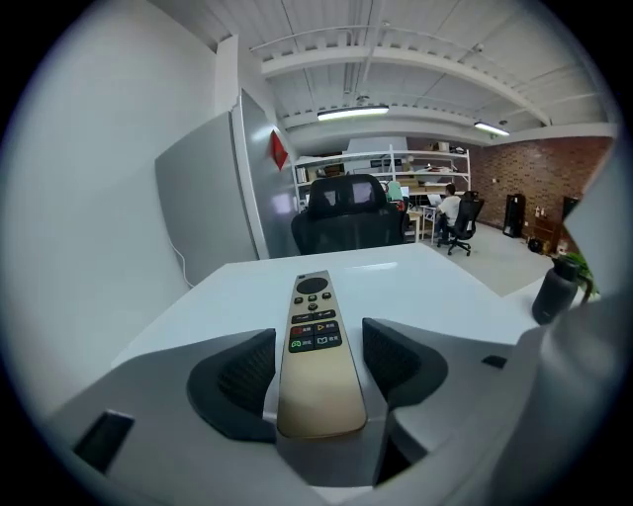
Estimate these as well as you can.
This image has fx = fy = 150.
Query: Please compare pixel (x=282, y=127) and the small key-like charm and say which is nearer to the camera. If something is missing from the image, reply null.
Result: null
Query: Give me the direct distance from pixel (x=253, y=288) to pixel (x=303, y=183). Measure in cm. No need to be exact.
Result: approx. 277 cm
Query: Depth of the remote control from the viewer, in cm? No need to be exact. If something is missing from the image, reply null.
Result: approx. 9 cm
